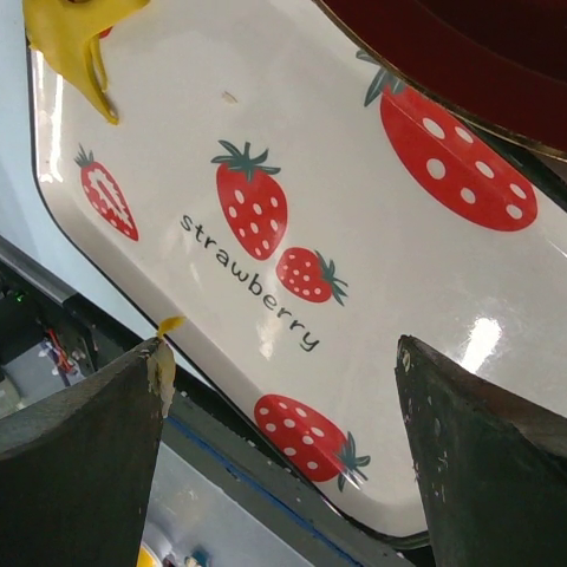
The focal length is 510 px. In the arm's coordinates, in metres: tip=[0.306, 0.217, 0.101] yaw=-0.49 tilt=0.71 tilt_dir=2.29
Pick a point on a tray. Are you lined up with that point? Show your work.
Tray: pixel (292, 207)
Going straight down, the gripper lands at: (416, 228)
Error right in the image ≈ -0.062 m
Error up in the image ≈ -0.011 m (as if seen from straight overhead; perspective puts the point's pixel above the landing spot)
Image right, in the arm's axes = (cos(yaw), sin(yaw)) = (cos(-0.49), sin(-0.49)) = (0.882, -0.471)
Image up, in the arm's axes = (-sin(yaw), cos(yaw)) = (0.471, 0.882)
Move = error right × image right + error up × image up = -0.062 × (0.882, -0.471) + (-0.011) × (0.471, 0.882) = (-0.060, 0.019) m
Goal = tip + move = (0.306, 0.217) + (-0.060, 0.019) = (0.246, 0.236) m
Length of the move = √((-0.060)² + 0.019²) = 0.063 m
Lined up (within 0.02 m)? 0.063 ≥ 0.02, so no
